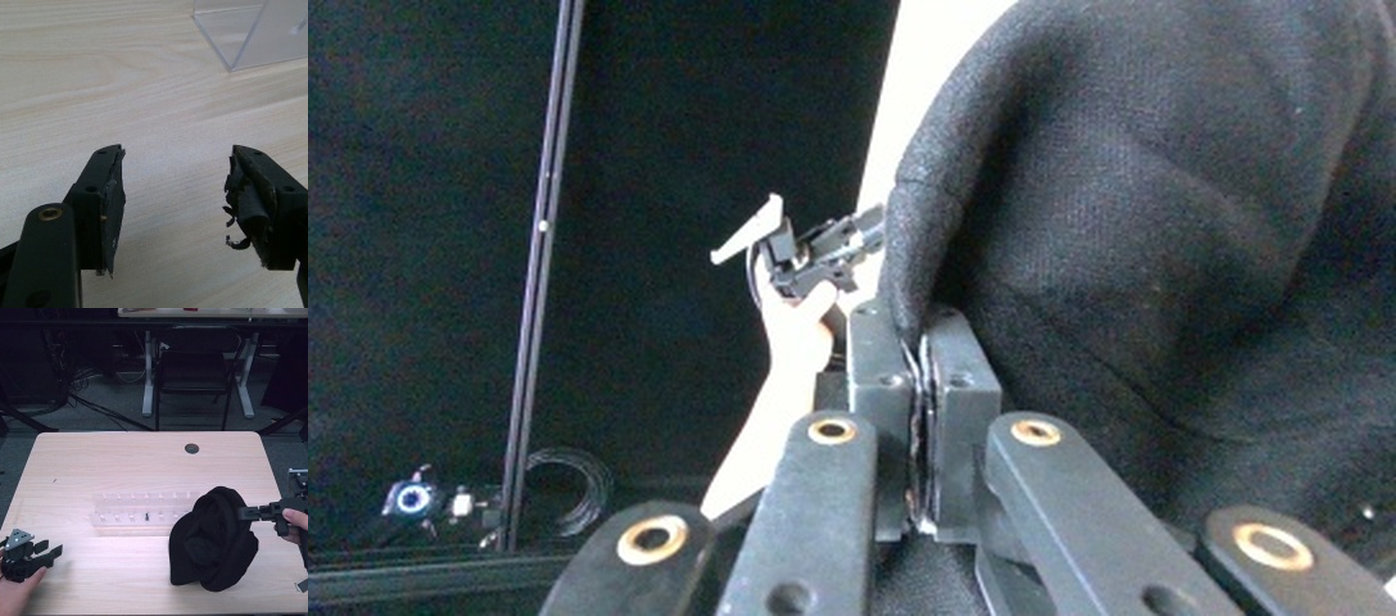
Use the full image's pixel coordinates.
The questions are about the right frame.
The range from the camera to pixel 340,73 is 102.0 centimeters.
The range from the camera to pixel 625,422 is 139.1 centimeters.
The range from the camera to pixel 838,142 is 138.3 centimeters.
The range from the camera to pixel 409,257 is 112.9 centimeters.
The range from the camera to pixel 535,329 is 121.0 centimeters.
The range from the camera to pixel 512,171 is 115.1 centimeters.
